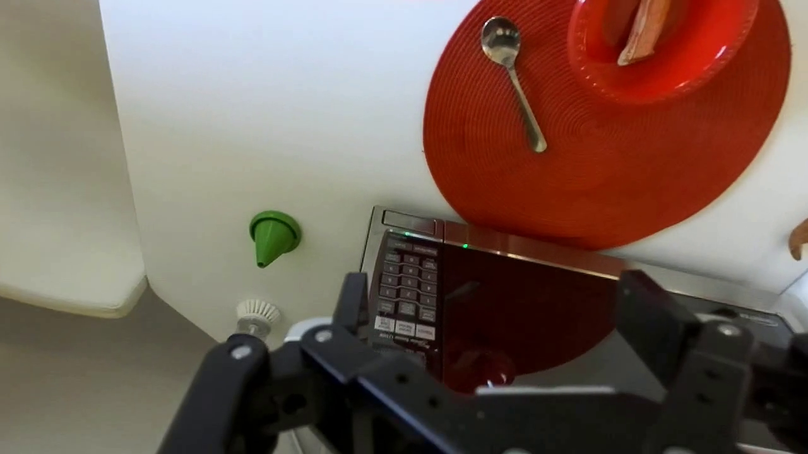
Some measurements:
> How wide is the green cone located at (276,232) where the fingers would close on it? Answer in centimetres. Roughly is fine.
6
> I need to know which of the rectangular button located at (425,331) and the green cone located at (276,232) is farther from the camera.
green cone
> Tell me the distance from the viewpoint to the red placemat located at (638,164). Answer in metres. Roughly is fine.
0.53
